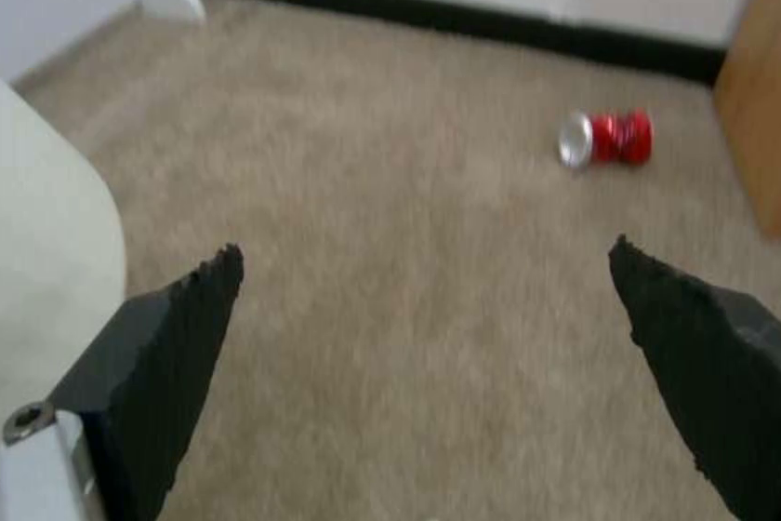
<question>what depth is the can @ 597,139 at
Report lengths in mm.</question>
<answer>611 mm</answer>
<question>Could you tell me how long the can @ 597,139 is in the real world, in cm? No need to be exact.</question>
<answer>12 cm</answer>
